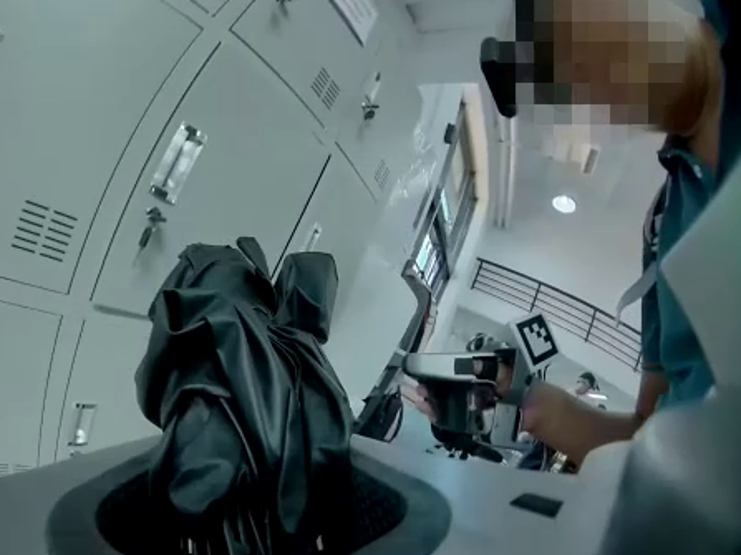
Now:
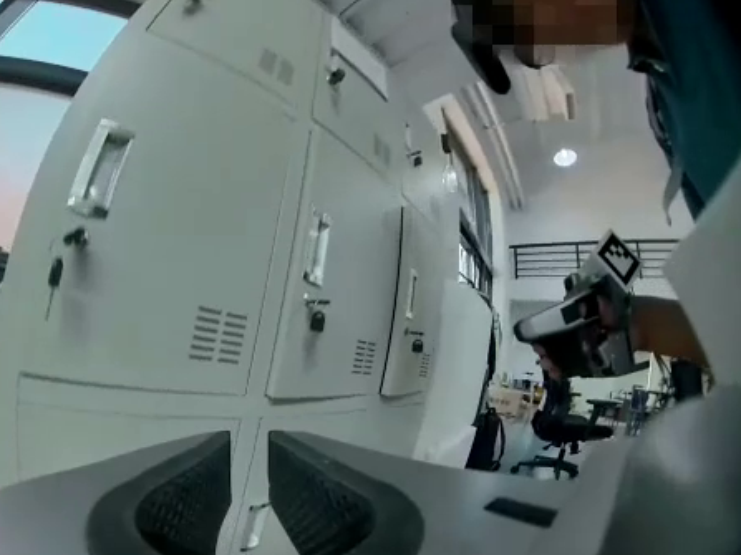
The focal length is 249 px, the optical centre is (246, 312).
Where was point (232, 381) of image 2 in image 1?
[55, 278]
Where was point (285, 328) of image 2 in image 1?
[121, 239]
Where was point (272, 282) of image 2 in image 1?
[114, 189]
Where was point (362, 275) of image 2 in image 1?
[242, 210]
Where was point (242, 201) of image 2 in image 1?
[98, 98]
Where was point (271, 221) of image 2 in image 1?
[128, 124]
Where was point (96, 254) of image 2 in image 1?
out of view
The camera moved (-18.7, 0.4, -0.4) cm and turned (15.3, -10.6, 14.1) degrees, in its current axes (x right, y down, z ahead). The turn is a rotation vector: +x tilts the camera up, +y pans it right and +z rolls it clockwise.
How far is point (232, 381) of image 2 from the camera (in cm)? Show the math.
Match in image 1: (55, 278)
Lens distortion: too large to triangulate
Depth by eye ≈ 35.4 cm
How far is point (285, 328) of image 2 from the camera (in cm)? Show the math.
Match in image 1: (121, 239)
Lens distortion: too large to triangulate
Depth by eye ≈ 39.0 cm
